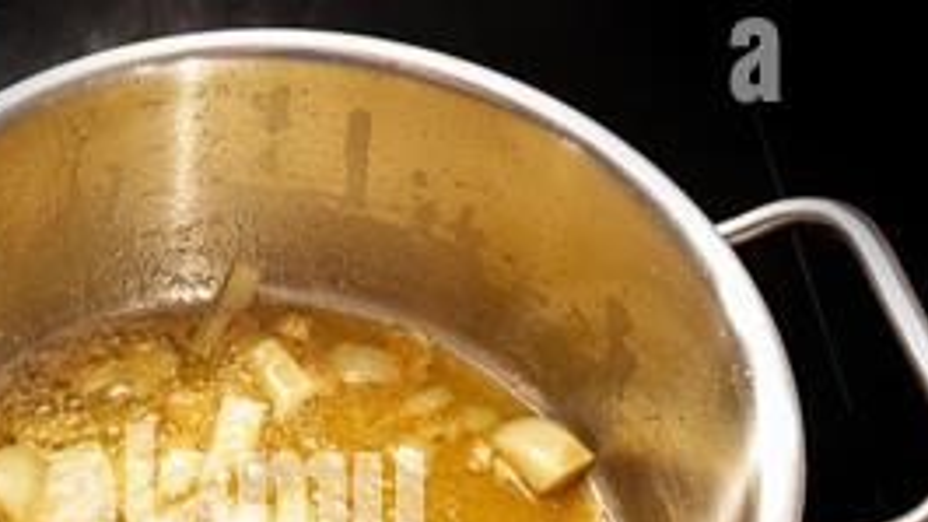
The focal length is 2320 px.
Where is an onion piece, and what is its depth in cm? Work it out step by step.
Position in the image: (541, 453)
Endpoints: (495, 432), (586, 471)
Apparent span = √((586 − 495)² + (471 − 432)²) = 99 px
Physical span ≈ 2.4 cm
Distance from the camera = focal length × physical span ÷ apparent span = 2320 × 2.4 ÷ 99 = 56.2 cm
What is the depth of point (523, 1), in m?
0.651
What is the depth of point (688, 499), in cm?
53.4
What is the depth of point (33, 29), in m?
0.642
